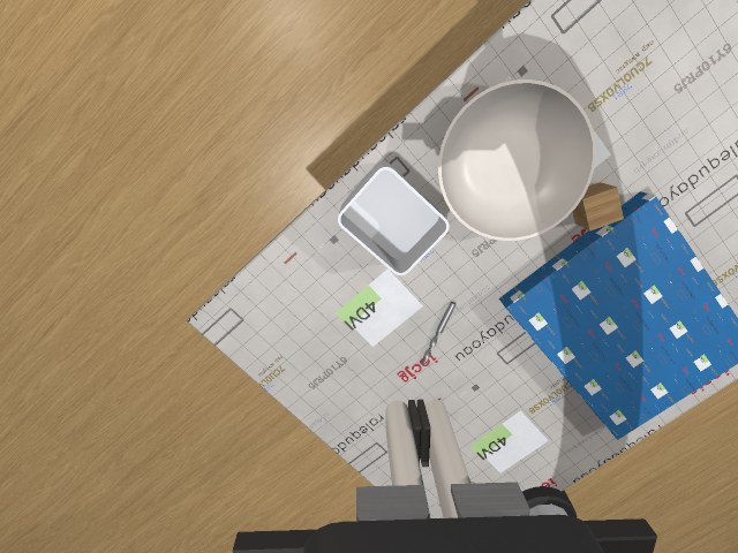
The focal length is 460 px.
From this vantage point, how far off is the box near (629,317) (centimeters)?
roughly 50.0 centimeters
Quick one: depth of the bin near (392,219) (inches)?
roughly 19.3 inches
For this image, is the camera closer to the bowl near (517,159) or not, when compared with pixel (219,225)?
yep
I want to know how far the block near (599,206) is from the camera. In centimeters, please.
roughly 45.5 centimeters
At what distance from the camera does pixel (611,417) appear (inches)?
roughly 21.4 inches
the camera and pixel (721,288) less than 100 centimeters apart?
yep
